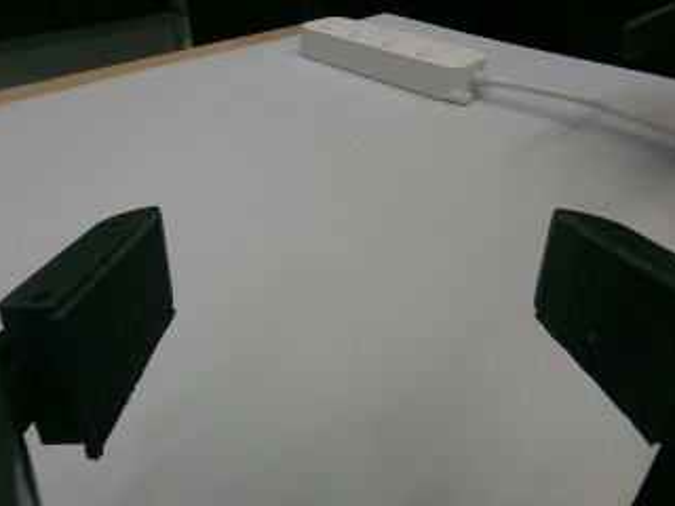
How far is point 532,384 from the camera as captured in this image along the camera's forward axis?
19.4cm

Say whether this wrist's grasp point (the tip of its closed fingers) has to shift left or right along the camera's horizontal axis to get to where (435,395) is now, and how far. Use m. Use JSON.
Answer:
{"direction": "right", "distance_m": 0.034}

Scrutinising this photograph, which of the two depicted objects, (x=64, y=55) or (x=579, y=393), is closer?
(x=579, y=393)

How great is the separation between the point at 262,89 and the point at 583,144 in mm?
290

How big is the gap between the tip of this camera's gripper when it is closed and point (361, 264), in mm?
140

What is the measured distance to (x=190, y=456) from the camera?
16.4 cm

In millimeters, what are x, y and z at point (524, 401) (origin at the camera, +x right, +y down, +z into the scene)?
(76, 61, 188)

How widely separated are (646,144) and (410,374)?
32.3 cm

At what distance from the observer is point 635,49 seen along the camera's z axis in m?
0.334

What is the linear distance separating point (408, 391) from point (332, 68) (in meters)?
0.402

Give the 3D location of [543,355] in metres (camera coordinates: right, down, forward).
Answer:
(0.092, 0.046, 0.207)

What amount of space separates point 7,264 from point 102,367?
21.7 cm

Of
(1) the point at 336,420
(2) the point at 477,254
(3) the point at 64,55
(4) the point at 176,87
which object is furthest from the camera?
(3) the point at 64,55

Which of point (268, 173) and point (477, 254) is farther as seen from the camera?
point (268, 173)

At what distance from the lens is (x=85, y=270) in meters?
0.072

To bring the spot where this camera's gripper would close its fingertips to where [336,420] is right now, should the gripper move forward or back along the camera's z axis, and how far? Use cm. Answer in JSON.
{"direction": "forward", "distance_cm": 6.6}

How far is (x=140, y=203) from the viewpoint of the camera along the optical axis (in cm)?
28.8

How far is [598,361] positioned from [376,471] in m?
0.100

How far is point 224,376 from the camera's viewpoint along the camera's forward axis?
19.1cm

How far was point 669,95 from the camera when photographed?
18.85 inches

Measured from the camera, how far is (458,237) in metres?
0.274

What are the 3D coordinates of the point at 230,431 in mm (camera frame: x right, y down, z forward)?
(-41, 68, 172)

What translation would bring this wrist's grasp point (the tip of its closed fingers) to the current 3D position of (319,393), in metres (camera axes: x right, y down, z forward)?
(-0.014, 0.055, 0.075)

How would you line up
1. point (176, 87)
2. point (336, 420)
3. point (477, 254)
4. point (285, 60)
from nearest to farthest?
point (336, 420) < point (477, 254) < point (176, 87) < point (285, 60)

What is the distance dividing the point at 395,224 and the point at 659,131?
284mm

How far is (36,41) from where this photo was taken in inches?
52.73

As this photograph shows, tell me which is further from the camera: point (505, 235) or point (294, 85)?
point (294, 85)
